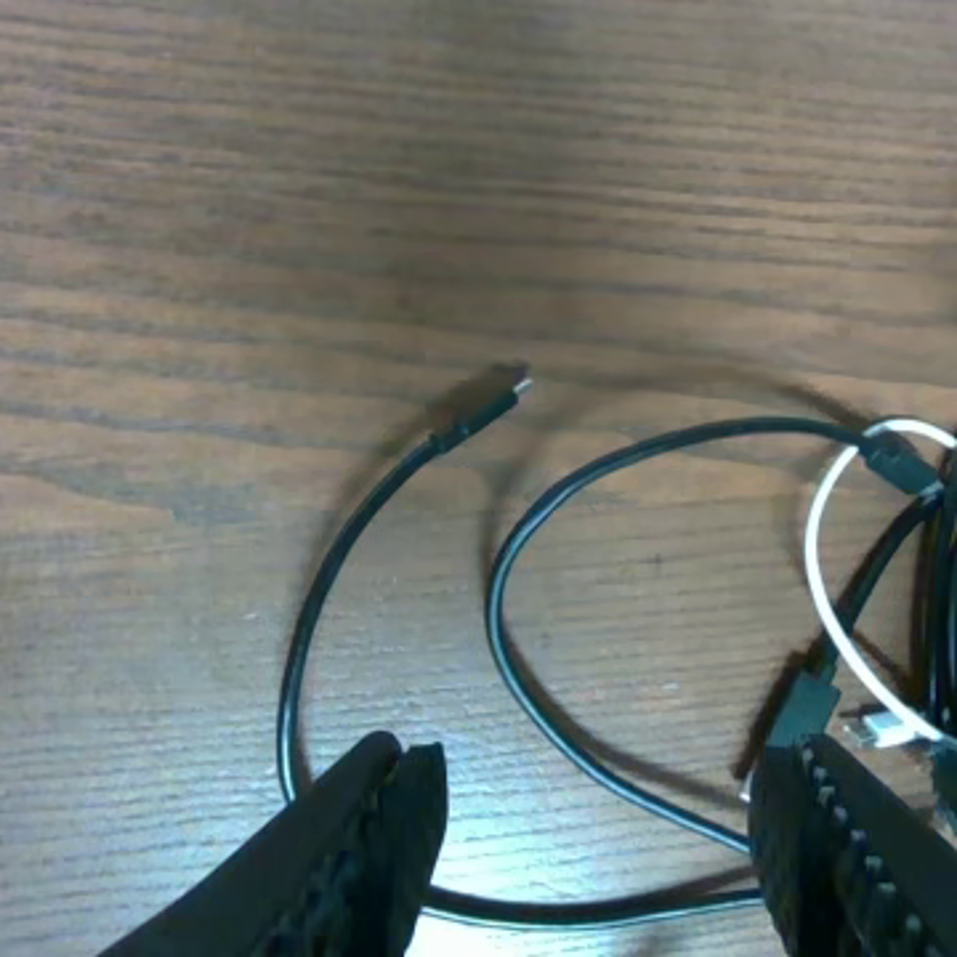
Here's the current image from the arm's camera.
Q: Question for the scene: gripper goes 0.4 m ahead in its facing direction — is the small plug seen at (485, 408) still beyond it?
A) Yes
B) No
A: B) No
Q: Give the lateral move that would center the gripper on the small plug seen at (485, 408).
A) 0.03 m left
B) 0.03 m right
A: A) 0.03 m left
